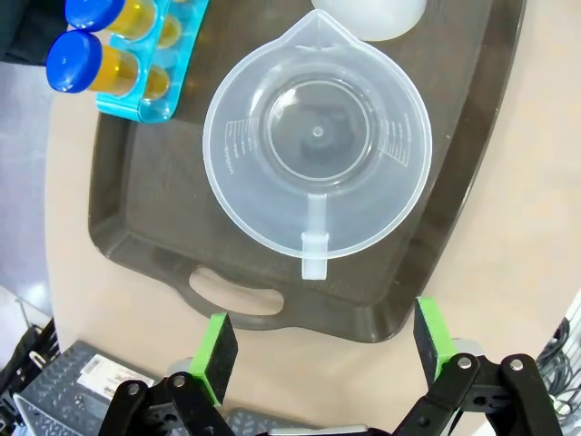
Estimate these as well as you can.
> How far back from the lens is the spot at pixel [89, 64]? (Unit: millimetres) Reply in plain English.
The depth is 129 mm.
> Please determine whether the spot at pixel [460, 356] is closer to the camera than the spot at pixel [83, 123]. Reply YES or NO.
YES
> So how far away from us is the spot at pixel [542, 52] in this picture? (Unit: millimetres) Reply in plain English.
Maybe 197 mm.
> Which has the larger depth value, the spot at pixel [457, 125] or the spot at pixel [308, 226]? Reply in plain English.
It would be the spot at pixel [457, 125].
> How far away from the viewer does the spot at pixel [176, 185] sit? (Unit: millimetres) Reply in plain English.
263 mm.
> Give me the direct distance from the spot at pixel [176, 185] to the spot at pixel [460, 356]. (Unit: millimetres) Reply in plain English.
Close to 241 mm.
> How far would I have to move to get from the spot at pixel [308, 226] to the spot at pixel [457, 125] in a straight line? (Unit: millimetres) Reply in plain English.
Roughly 150 mm.
